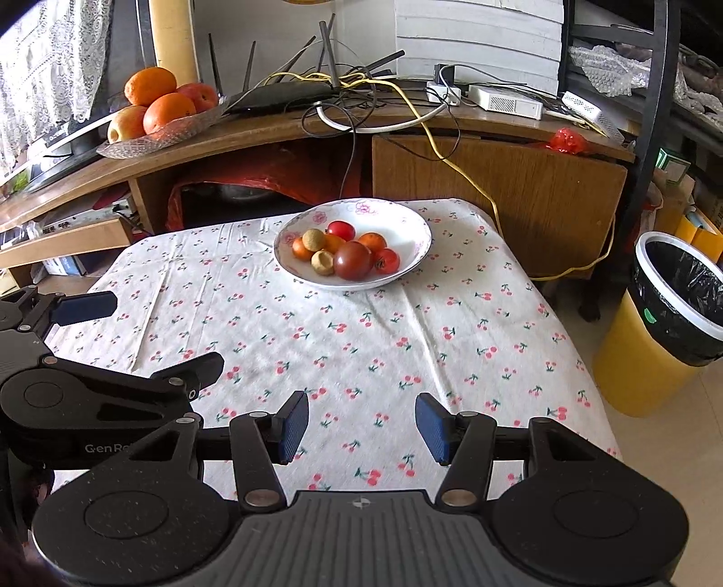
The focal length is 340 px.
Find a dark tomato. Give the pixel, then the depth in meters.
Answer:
(353, 261), 0.330 meters

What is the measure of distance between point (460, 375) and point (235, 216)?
459mm

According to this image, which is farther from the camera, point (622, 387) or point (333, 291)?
point (622, 387)

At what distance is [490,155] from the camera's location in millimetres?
412

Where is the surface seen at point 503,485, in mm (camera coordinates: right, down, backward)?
(98, 118, -200)

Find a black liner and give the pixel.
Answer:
(669, 325)

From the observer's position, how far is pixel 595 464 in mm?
57

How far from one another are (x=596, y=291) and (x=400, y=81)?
0.63m

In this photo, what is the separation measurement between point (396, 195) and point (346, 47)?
451mm

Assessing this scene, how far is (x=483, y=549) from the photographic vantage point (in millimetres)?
42

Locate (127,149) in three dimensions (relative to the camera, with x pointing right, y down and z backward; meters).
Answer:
(-0.338, -0.240, -0.344)

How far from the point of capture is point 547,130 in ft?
1.27

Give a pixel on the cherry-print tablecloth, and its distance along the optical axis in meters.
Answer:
(362,339), 0.307 meters

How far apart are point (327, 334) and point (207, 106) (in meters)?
0.42

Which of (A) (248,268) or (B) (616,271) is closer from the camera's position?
(A) (248,268)

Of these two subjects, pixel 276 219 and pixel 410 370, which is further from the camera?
pixel 276 219

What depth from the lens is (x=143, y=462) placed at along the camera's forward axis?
58 mm

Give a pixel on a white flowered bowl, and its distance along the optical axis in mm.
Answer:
(407, 226), 398 mm

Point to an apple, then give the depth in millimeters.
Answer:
(126, 124), 345 millimeters

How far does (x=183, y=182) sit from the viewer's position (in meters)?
0.49

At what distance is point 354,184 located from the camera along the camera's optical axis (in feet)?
1.88

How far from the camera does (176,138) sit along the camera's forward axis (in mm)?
379
